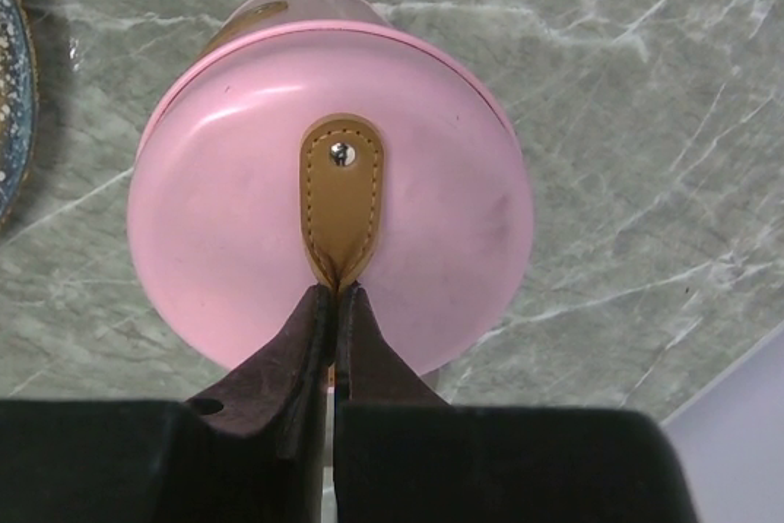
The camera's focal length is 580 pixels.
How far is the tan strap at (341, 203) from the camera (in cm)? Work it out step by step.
True size ≈ 1.9 cm
Endpoints: (300, 203), (381, 203)
Size in the image = 381 − 300 = 81 px
Distance = focal length × true size / size in the image = 580 × 1.9 / 81 = 13.6 cm
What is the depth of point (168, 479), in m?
0.033
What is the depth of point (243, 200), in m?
0.136
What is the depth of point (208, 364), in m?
0.362
